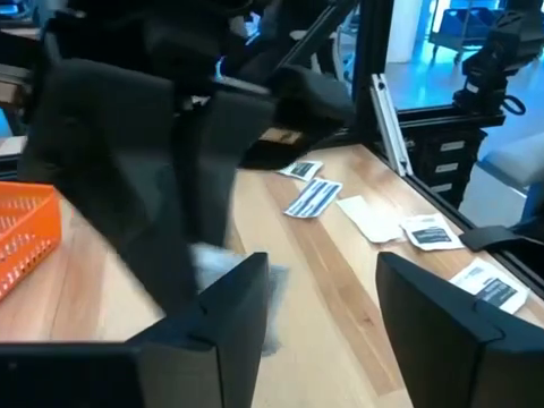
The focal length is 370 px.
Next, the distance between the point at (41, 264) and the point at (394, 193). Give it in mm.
404
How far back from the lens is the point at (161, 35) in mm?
119
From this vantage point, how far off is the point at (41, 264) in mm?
370
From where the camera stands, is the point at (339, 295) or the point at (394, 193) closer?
point at (339, 295)
